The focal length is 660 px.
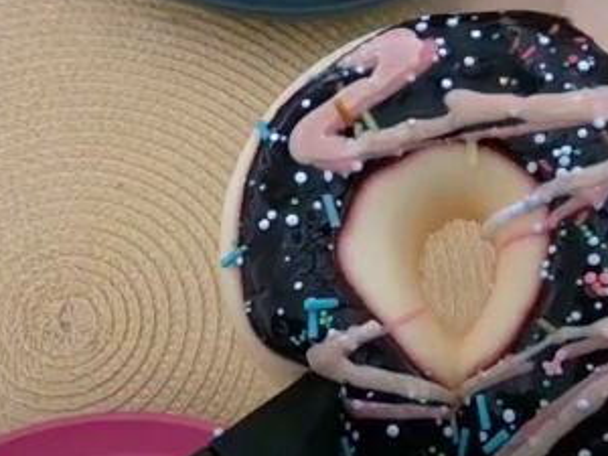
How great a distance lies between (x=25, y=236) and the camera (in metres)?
0.257

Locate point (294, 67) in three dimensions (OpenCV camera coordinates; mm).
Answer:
(-3, -65, 276)

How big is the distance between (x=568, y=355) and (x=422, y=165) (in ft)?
0.109

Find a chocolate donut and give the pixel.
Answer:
[475,270]

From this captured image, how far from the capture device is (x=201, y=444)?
0.219 m

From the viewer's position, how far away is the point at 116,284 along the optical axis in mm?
251

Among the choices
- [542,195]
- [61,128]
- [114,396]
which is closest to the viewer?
[542,195]

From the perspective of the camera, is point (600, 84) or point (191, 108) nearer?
point (600, 84)

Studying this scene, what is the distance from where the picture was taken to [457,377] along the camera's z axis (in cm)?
8.6

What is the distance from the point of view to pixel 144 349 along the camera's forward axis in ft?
0.795

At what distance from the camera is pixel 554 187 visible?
8.6cm

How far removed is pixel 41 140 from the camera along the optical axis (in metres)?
0.268

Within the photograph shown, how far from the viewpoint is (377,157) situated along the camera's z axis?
9.5 centimetres

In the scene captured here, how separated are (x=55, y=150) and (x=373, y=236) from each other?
0.202 meters

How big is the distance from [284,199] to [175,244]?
0.532ft

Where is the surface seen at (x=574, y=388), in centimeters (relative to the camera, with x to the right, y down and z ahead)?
(3.5, 2.1, 8.0)

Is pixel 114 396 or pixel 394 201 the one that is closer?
pixel 394 201
